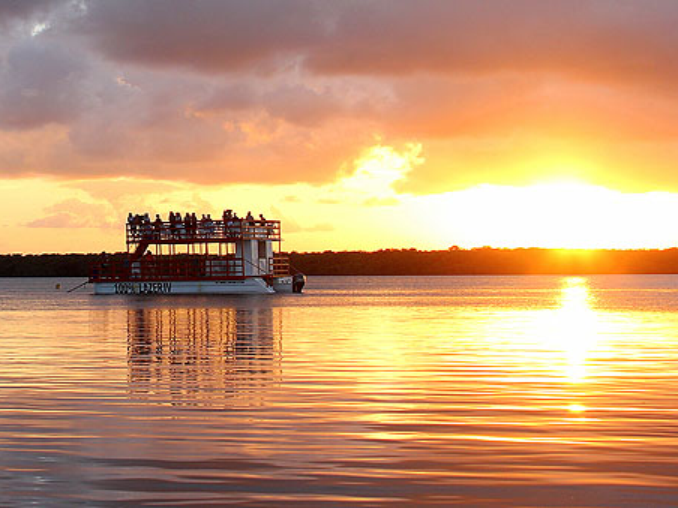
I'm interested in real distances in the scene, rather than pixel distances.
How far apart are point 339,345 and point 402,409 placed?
1607cm

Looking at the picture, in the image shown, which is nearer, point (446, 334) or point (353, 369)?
point (353, 369)

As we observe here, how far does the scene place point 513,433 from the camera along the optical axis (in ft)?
50.1

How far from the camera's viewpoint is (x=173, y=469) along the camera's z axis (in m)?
12.5

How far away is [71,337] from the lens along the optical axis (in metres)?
39.0

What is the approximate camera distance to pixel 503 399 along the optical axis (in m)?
19.6

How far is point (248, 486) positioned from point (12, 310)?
2351 inches

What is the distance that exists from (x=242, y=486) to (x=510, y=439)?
471cm

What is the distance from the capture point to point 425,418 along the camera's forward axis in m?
16.9

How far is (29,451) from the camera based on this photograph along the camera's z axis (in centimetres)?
1378

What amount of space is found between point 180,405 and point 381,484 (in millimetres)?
7835

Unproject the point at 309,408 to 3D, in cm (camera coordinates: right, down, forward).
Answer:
(-51, 269, 1816)

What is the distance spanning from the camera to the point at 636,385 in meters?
21.9

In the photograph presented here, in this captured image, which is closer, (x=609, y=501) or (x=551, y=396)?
(x=609, y=501)

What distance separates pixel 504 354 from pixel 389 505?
20.7 metres

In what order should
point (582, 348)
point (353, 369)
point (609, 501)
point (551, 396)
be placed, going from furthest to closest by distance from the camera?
point (582, 348), point (353, 369), point (551, 396), point (609, 501)

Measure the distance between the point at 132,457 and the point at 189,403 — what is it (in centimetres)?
560

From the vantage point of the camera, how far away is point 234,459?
13174 mm

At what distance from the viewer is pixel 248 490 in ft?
37.2

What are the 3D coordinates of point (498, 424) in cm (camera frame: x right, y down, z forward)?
(249, 266, 1622)

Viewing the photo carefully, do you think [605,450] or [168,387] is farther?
[168,387]

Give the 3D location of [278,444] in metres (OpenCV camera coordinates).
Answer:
(-0.83, 2.61, 14.29)

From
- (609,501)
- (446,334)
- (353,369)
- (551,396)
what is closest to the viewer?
(609,501)
